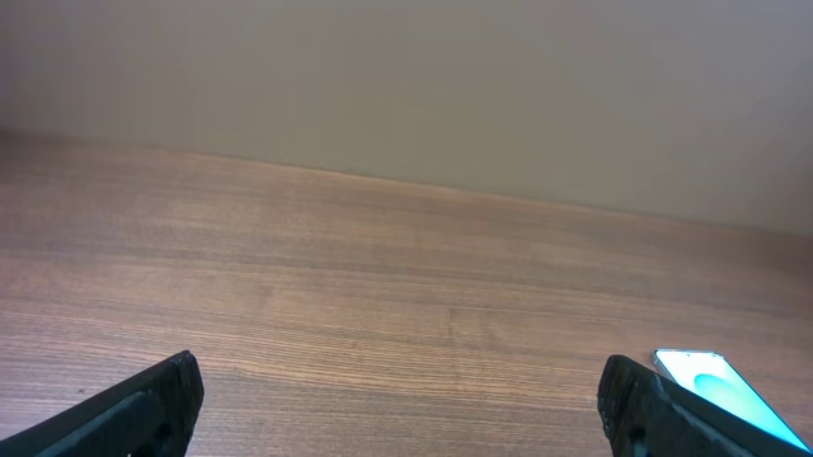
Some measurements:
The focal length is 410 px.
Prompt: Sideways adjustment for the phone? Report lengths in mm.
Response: From here, 253 millimeters to the right.

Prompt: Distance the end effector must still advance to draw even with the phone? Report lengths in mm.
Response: About 189 millimeters, forward only.

